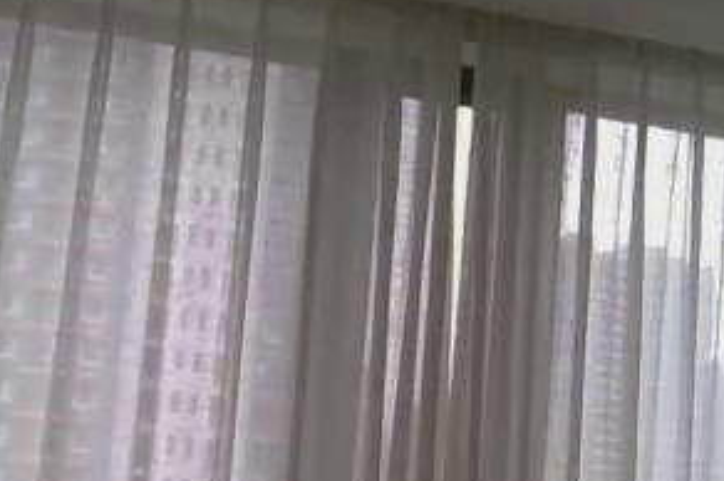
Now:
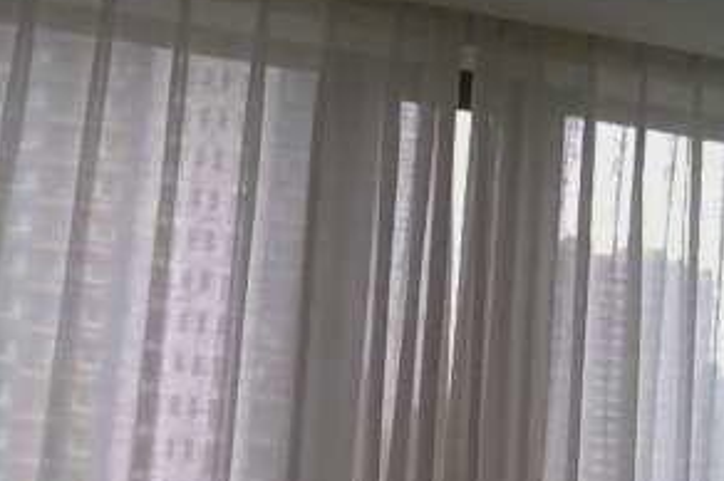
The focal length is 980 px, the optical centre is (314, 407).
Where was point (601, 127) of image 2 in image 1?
[602, 124]
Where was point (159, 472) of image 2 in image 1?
[160, 468]
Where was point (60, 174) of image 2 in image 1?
[61, 171]
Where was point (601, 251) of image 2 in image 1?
[602, 248]
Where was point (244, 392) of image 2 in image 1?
[245, 389]
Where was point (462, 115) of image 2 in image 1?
[463, 111]
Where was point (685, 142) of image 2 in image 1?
[687, 139]
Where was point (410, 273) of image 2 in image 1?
[411, 270]
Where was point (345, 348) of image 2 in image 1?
[346, 345]
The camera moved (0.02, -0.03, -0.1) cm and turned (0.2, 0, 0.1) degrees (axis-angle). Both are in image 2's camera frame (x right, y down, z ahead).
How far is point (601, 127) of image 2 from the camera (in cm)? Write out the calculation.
Match in image 1: (602, 124)
Lens distortion: small
Corrected for the turn = (602, 124) rotated by (-0.2, 0, -0.1) degrees = (601, 127)
Disparity in x = 601 − 601 = 0 px, too small to triangulate
Depth ≈ 274.1 cm
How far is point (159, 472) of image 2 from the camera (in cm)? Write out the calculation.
Match in image 1: (160, 468)
Lens distortion: small
Corrected for the turn = (160, 468) rotated by (-0.2, 0, -0.1) degrees = (160, 472)
Disparity in x = 160 − 159 = 1 px, too small to triangulate
Depth ≈ 240.6 cm
